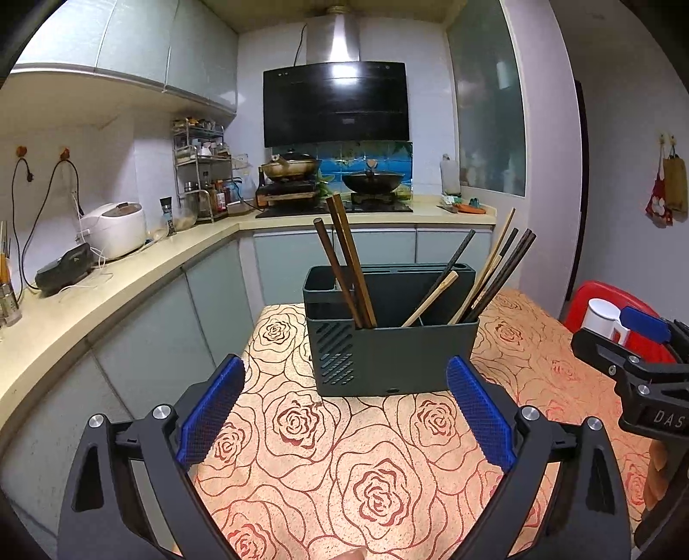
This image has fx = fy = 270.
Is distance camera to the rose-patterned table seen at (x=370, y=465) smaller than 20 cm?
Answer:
no
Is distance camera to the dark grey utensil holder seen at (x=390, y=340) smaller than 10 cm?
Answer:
no
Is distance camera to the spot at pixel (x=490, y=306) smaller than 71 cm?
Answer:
yes
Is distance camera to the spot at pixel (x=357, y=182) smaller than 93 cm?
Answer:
no
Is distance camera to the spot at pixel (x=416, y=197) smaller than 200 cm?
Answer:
yes
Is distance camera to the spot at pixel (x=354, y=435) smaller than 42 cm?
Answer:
yes
